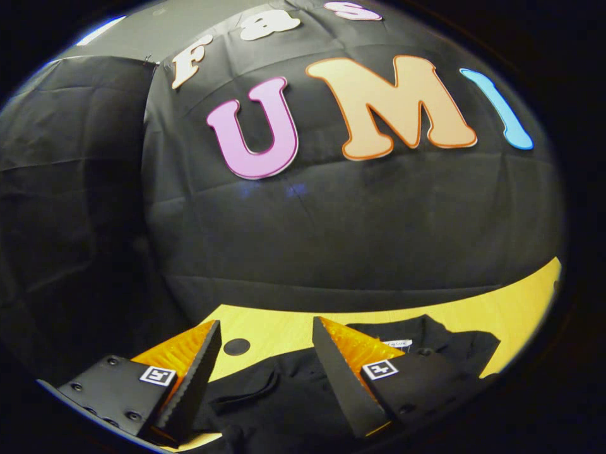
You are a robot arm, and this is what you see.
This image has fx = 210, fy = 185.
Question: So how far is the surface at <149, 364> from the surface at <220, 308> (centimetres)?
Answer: 43.2 centimetres

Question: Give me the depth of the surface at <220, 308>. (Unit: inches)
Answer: 17.3 inches

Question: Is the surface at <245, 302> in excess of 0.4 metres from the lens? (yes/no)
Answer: Yes

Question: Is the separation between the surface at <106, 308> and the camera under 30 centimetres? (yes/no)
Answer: No

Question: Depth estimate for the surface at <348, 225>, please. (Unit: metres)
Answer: 0.492 metres

